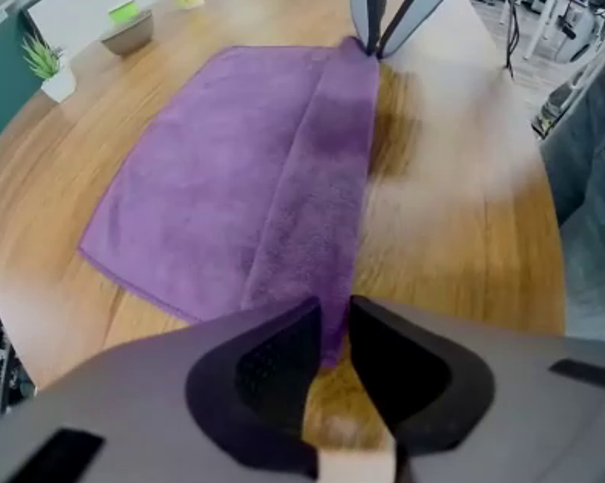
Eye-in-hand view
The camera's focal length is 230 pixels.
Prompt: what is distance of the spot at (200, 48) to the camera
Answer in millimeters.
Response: 242mm

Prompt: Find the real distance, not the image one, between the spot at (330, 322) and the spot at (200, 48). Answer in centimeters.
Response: 36.7cm

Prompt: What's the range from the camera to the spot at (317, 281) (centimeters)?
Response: 13.0cm

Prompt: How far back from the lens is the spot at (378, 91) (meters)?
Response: 0.168m

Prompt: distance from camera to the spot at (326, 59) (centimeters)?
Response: 19.2cm

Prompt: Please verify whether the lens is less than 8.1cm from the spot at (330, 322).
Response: no

